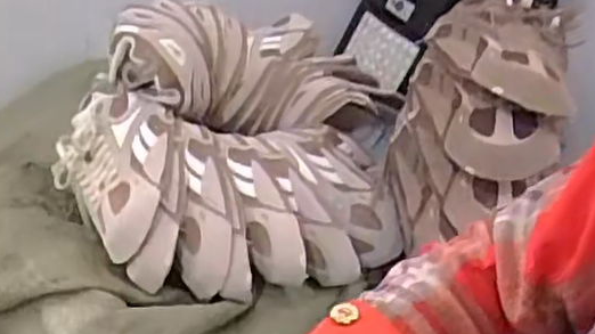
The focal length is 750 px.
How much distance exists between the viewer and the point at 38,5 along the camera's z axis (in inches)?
55.24

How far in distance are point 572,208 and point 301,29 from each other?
84.8cm

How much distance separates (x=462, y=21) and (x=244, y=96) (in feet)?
0.947

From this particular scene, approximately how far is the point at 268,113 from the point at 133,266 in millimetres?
312

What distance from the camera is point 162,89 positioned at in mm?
906

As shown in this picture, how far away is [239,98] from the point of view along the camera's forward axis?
3.294 feet

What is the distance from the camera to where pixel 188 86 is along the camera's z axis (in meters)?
0.920

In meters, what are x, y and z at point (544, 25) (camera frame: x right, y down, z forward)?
(0.265, -0.151, 0.874)

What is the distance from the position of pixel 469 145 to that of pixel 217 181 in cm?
27.7

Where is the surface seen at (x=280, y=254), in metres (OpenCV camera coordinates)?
(-0.020, 0.097, 0.827)

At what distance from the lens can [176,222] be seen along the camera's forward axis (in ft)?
2.644

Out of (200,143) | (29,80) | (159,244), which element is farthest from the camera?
(29,80)

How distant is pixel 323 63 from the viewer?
109.0cm

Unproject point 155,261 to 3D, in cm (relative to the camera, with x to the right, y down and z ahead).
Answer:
(-15.4, 10.2, 79.4)

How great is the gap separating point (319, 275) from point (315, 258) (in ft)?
0.090

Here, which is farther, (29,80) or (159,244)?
(29,80)

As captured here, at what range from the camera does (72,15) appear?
1457 mm

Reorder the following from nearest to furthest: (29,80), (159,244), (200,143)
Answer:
(159,244), (200,143), (29,80)

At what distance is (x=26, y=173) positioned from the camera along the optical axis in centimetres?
99.5

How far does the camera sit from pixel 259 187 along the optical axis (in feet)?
2.862

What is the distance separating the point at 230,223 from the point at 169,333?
149 millimetres
